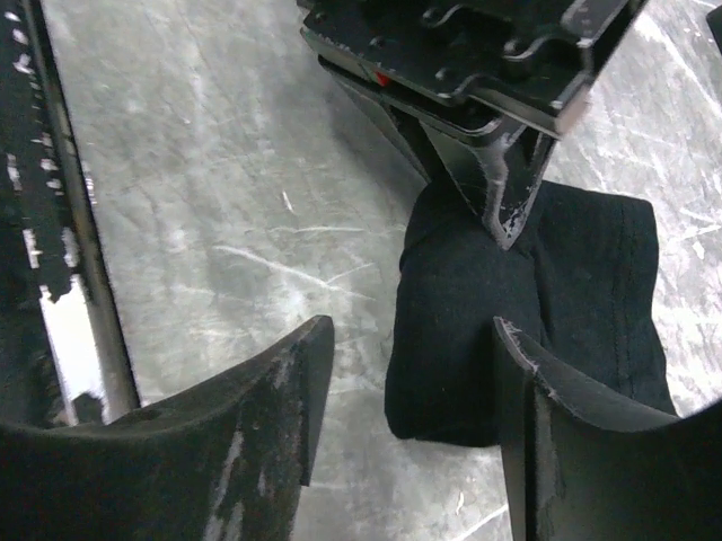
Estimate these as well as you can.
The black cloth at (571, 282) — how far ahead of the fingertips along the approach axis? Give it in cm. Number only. 4.3
